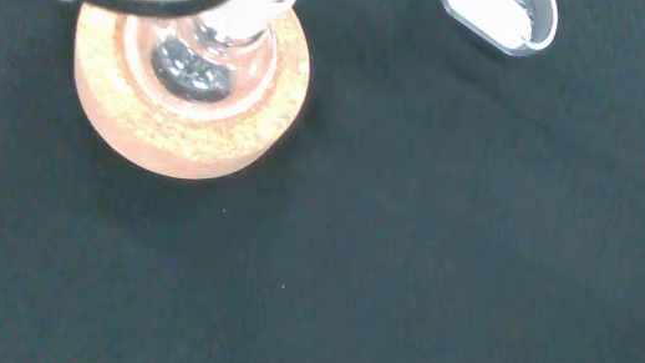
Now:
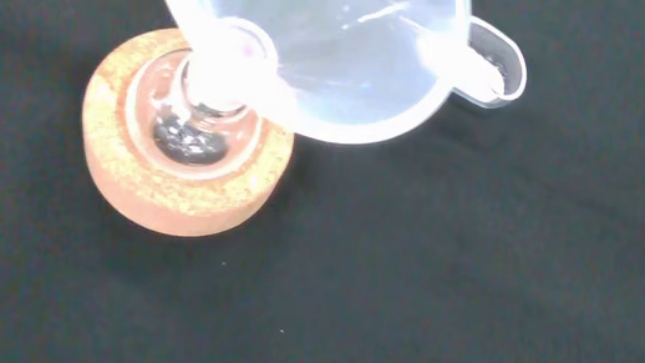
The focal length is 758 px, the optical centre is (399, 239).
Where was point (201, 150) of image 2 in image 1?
[207, 86]
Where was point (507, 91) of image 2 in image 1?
[534, 38]
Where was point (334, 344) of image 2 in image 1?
[337, 303]
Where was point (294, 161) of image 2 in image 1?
[307, 105]
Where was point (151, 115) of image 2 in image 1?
[152, 41]
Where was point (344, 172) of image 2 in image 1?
[356, 117]
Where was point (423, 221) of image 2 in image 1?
[437, 176]
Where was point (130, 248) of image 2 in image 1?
[123, 189]
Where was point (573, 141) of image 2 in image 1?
[597, 97]
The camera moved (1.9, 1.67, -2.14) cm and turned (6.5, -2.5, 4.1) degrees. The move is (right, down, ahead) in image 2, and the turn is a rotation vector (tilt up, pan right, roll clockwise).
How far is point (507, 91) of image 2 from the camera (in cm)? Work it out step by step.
Match in image 1: (534, 38)
Lens distortion: small
Without the rotation = (534, 38) rotated by (-6.5, 2.5, -4.1) degrees = (553, 116)
Shift in x = 553 - 507 = 46 px
Pixels from centre = 553 - 399 = 154 px
Depth = (focal length * move right - pixels from centre * move ahead) / shift = (758 * 1.9 - 154 * (-2.14)) / 46 = (1440.2 - (-329.56)) / 46 = 1769.76 / 46 = 38.5 cm
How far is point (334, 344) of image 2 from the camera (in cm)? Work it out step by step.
Match in image 1: (337, 303)
Lens distortion: small
Without the rotation = (337, 303) rotated by (-6.5, 2.5, -4.1) degrees = (377, 394)
Shift in y = 394 - 344 = 50 px
Pixels from centre = 394 - 239 = 155 px
Depth = (focal length * move down - pixels from centre * move ahead) / shift = (758 * 1.67 - 155 * (-2.14)) / 50 = (1265.86 - (-331.7)) / 50 = 1597.56 / 50 = 32.0 cm
